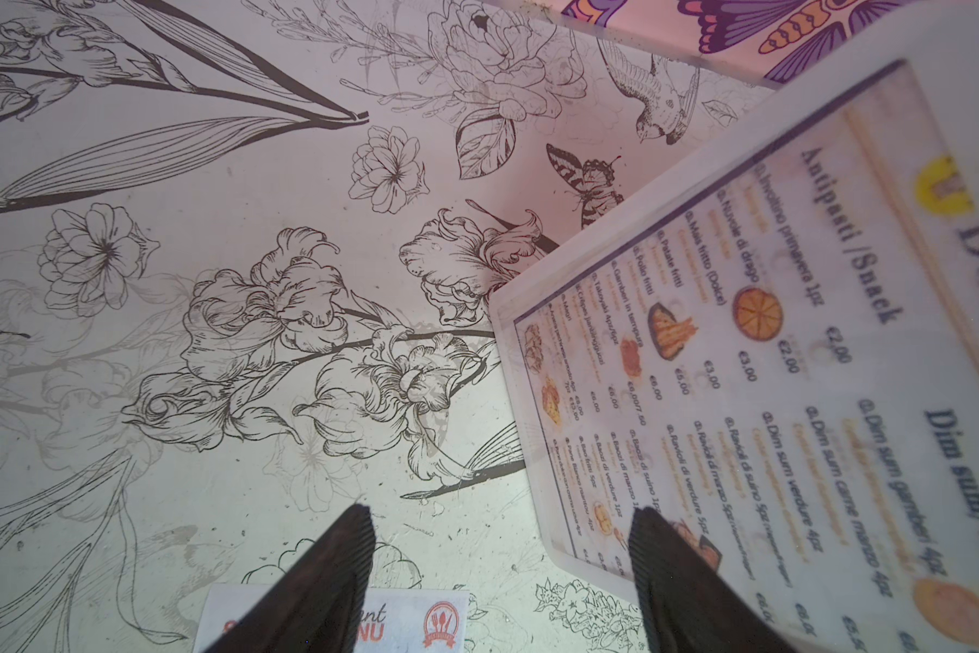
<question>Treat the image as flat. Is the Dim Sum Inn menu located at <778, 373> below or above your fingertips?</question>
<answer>Above.</answer>
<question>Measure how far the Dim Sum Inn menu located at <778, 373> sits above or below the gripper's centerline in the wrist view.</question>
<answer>Up 2.2 cm.</answer>
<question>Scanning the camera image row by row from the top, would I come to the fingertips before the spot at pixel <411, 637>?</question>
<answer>Yes.</answer>
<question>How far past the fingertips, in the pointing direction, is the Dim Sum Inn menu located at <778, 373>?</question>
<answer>3.3 cm.</answer>
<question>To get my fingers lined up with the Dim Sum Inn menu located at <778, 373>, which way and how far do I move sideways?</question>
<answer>Right 8.6 cm.</answer>
